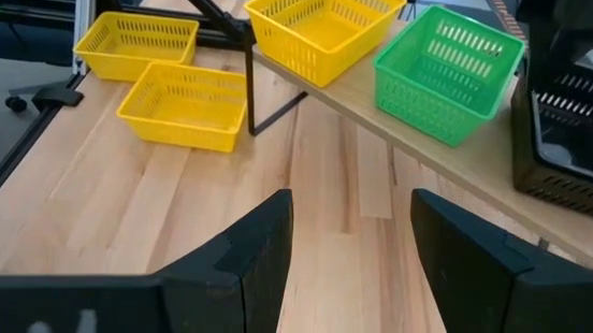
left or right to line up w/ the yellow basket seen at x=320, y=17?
left

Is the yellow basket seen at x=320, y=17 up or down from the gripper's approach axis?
up

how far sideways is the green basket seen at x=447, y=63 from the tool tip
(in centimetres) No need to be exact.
14 cm right

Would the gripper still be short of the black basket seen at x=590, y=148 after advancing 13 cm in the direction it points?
yes

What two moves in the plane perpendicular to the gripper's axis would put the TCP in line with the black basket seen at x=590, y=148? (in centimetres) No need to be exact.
26 cm right, then 7 cm down

